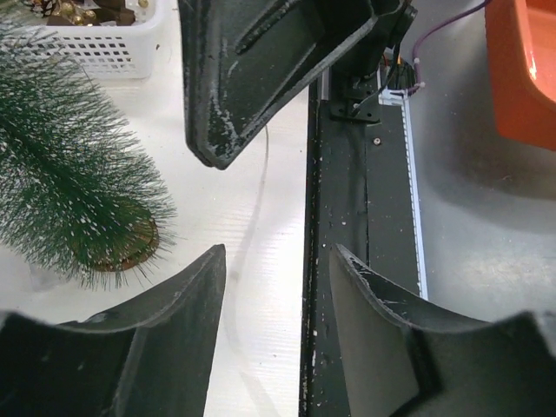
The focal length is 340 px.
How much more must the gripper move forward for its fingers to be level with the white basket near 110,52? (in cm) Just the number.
29.9
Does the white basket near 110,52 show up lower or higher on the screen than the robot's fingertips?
higher
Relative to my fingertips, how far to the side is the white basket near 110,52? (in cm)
18.9 to the left
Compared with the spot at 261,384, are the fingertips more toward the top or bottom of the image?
top
